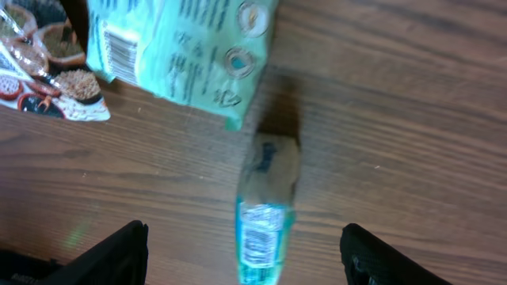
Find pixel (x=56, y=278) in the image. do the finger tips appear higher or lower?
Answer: Higher
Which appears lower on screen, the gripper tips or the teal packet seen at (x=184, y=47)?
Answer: The gripper tips
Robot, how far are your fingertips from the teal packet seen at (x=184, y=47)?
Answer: Around 3.0 inches
